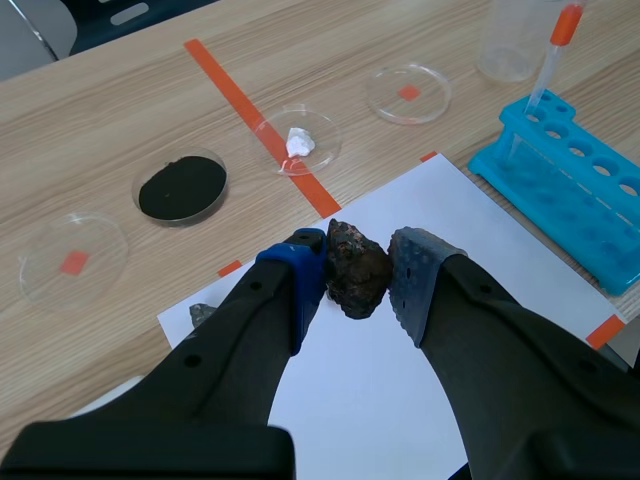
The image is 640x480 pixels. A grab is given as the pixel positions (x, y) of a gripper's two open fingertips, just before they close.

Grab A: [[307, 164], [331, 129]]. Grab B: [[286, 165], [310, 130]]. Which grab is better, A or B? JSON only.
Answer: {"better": "B", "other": "slips"}

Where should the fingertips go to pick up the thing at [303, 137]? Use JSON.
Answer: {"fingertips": [[276, 148], [325, 143]]}

